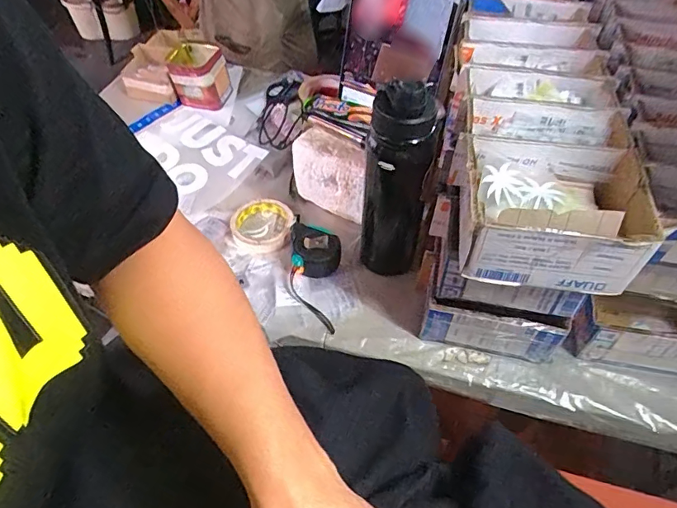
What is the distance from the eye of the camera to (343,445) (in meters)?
0.347

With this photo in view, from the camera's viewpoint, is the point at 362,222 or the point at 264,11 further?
the point at 264,11

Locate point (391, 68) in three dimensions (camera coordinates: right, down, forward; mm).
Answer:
(83, -290, 723)

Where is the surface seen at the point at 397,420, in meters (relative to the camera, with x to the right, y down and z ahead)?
(0.047, 0.131, 0.366)

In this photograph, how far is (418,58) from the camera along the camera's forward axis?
63.9 cm

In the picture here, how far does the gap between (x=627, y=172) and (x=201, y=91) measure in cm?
73.0

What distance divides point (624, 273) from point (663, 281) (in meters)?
0.143

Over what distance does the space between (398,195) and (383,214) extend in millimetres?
54

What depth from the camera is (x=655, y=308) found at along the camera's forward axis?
59.0 centimetres

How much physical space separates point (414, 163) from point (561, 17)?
15.23 inches

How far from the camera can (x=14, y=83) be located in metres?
0.218

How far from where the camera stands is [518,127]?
0.520 meters

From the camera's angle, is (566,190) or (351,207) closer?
(566,190)

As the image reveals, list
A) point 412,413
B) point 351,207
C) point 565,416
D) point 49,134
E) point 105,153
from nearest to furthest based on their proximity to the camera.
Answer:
point 49,134, point 105,153, point 412,413, point 565,416, point 351,207

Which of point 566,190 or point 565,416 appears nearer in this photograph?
point 566,190

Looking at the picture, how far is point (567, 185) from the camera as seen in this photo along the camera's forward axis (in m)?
0.495

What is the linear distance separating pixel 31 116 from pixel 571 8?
717 mm

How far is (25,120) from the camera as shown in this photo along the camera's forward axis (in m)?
0.227

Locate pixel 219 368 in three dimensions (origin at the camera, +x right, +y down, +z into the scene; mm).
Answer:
(-73, 70, 284)

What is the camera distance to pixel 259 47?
1.396 metres

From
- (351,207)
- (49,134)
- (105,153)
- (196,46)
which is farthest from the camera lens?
(196,46)

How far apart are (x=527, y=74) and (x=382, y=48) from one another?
24.0 cm

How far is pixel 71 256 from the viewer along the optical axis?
27.2cm
